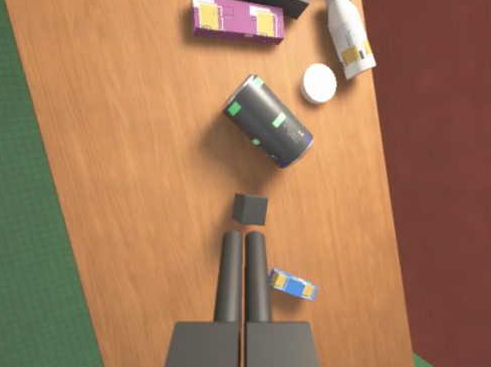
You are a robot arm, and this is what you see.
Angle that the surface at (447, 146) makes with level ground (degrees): 90°
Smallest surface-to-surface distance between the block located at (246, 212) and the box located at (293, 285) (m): 0.082 meters
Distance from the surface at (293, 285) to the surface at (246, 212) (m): 0.143 meters
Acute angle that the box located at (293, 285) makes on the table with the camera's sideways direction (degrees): 25°
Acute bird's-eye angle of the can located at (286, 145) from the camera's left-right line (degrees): 41°
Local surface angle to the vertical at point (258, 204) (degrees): 90°
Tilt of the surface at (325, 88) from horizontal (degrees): 0°
